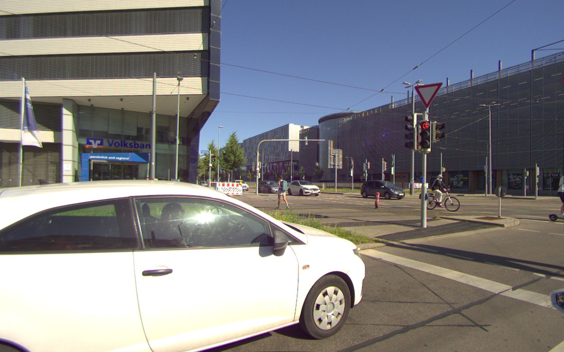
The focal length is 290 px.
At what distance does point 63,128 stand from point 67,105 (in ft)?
6.74

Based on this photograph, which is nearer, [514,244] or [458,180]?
[514,244]

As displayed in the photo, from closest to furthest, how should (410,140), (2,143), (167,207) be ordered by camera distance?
(167,207), (410,140), (2,143)

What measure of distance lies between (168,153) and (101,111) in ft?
24.6

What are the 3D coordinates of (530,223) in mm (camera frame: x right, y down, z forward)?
(8357, 1473, 9814)

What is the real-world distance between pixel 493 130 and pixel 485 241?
63960 millimetres

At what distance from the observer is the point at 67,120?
2674 centimetres

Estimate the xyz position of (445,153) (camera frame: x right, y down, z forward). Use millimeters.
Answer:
(37123, -5396, 66661)

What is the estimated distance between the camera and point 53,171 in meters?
29.1

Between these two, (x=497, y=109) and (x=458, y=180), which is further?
(x=458, y=180)

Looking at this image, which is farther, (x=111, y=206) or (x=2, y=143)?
(x=2, y=143)

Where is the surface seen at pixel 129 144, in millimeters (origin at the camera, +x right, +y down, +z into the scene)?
(-16551, -3459, 30934)

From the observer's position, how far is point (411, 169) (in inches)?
1310

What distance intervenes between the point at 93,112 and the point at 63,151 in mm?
5143

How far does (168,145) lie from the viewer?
3283 cm

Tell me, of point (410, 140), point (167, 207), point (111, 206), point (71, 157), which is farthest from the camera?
point (71, 157)

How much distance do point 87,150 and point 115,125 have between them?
457 centimetres

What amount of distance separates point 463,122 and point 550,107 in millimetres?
14661

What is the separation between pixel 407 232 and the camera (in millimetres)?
7739

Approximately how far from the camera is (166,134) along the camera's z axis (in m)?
36.8

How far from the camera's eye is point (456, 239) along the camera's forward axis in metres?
7.12

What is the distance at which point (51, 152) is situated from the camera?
96.4 feet

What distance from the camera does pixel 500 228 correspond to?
8.61 metres
